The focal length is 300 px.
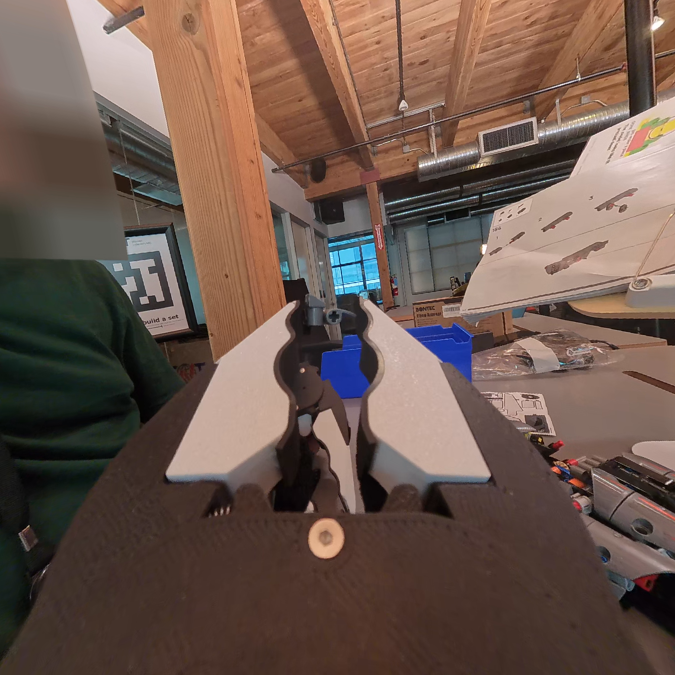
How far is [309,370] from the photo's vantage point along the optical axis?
33.2cm

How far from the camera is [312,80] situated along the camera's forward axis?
320.1 cm

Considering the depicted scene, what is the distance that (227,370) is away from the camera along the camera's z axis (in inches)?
3.51

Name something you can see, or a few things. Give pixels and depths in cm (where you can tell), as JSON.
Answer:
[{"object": "open instruction booklet", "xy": [591, 225], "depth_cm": 32.7}, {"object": "blue bin", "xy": [437, 349]}, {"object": "wooden post", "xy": [212, 167], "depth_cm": 72.6}]

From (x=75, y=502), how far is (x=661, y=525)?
0.408 m

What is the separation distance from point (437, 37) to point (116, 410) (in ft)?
14.013

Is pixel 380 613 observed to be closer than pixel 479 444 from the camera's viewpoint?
Yes

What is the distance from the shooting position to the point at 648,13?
2.456 ft

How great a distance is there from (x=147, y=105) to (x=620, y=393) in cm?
306.7

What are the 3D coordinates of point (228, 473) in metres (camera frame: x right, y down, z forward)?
(-0.023, 0.028, 0.063)

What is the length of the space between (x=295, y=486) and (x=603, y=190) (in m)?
0.453

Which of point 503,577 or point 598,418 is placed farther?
point 598,418

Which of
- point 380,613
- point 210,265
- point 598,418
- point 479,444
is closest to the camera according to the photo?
point 380,613

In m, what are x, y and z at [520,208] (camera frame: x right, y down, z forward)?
(0.264, -0.188, 0.437)

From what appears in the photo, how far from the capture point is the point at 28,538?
214 millimetres

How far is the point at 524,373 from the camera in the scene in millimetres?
575

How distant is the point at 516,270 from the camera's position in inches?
14.93

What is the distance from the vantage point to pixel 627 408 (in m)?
0.414
